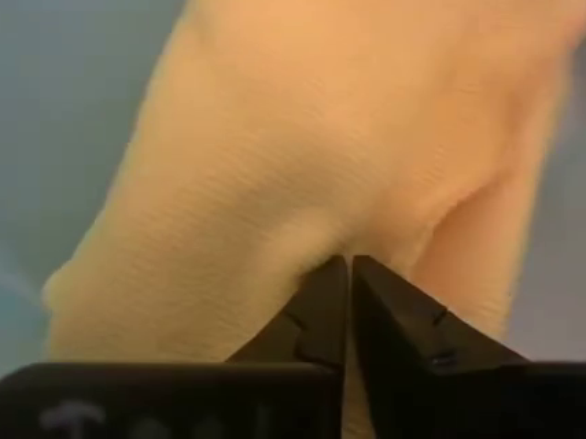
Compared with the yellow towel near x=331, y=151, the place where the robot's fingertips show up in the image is lower.
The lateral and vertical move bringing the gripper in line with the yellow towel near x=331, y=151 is 4 mm to the left and 25 mm up.
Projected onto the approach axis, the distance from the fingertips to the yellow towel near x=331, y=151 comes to 18 mm.
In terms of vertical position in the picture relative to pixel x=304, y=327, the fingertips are further up.
